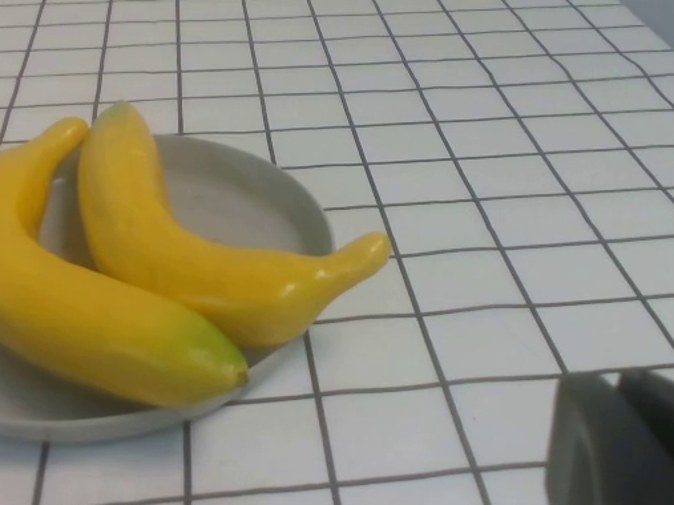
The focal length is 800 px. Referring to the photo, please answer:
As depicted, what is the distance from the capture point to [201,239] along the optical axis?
307mm

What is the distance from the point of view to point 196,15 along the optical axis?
586mm

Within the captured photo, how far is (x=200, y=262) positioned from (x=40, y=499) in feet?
0.314

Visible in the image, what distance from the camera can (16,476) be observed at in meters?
0.267

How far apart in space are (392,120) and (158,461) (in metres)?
0.266

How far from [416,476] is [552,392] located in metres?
0.068

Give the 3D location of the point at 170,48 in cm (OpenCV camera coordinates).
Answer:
(-11.0, -13.5, 54.0)

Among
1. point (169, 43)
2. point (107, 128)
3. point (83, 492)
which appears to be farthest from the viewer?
point (169, 43)

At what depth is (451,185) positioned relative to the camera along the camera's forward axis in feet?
1.378

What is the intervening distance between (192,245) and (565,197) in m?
0.207

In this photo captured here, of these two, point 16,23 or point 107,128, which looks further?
point 16,23

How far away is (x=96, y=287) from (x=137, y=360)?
0.112 feet

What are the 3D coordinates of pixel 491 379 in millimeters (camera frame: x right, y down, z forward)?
(59, 49, 311)

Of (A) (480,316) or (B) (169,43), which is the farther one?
(B) (169,43)

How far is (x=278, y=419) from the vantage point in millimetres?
291

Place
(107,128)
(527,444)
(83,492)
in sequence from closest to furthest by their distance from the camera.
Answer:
(83,492) → (527,444) → (107,128)

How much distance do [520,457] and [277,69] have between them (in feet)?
1.053

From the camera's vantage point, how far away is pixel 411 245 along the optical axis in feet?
1.238

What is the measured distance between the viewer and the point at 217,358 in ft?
0.868

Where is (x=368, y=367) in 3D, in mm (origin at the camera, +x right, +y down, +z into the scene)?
(12, 45, 313)

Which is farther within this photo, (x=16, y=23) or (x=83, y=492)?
(x=16, y=23)

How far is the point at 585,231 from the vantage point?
391 millimetres

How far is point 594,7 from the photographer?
62.0 centimetres
